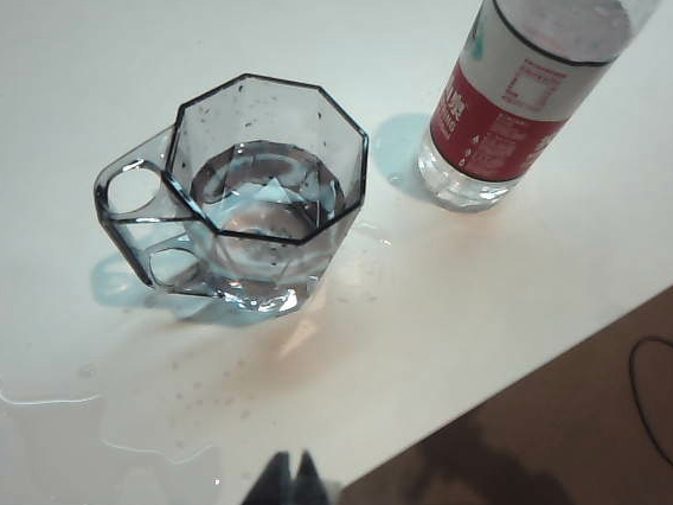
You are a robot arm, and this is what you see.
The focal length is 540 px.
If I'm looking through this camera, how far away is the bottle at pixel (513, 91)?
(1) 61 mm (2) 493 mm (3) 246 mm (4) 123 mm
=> 3
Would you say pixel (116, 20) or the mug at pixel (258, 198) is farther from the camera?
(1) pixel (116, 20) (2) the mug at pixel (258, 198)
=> 1
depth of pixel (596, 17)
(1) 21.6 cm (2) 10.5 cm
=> 1
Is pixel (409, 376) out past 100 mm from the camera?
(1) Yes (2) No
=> 1
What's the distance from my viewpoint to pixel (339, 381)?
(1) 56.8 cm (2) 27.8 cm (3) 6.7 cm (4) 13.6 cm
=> 2
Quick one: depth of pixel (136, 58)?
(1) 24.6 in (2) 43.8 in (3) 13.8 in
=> 3
